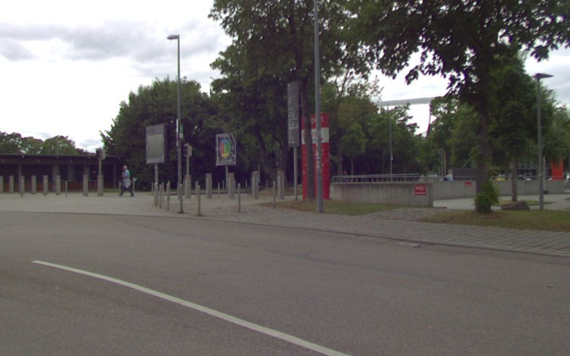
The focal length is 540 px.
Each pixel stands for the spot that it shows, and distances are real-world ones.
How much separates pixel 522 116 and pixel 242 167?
33329mm

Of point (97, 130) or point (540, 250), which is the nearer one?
point (540, 250)

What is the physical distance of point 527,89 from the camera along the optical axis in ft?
81.3

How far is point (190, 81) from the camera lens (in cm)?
5884

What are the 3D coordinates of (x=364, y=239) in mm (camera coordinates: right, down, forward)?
(1537, 1181, 10886)

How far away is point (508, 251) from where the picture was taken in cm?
918

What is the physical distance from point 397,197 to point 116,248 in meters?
12.4

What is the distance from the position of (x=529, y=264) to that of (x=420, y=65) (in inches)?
300

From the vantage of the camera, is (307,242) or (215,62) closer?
(307,242)

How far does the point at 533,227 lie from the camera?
1183cm

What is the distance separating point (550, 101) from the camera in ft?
81.9

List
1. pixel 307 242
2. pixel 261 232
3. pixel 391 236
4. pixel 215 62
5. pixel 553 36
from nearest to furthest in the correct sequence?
pixel 307 242, pixel 391 236, pixel 261 232, pixel 553 36, pixel 215 62

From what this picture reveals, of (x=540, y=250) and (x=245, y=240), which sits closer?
(x=540, y=250)

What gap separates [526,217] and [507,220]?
0.48 m

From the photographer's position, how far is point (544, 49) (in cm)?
1375

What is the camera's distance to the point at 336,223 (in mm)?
13247

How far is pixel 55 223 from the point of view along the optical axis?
13926 mm

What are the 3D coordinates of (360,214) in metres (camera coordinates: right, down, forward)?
(2.05, 0.99, 15.38)

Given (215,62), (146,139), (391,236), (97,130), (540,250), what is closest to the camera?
(540,250)

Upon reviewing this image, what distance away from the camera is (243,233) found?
11610 millimetres

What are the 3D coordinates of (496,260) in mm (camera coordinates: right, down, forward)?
(3048, 1173, 8260)

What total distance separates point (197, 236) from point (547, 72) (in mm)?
11503

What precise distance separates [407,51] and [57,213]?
12110 millimetres
